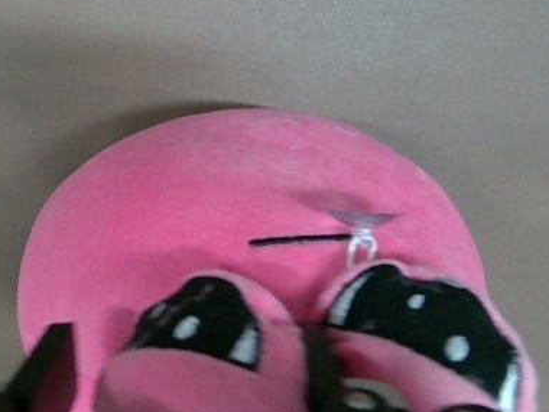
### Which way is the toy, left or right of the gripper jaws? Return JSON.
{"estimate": "right"}

